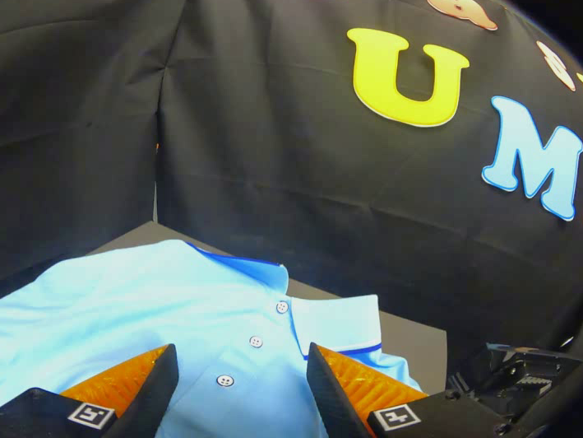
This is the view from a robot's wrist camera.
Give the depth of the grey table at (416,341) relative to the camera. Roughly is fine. approx. 20cm
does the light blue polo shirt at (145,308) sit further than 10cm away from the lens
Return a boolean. true
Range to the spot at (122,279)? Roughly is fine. approx. 18cm
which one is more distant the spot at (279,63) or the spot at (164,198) the spot at (164,198)
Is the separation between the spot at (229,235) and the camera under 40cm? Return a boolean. false
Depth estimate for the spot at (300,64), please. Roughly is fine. approx. 56cm
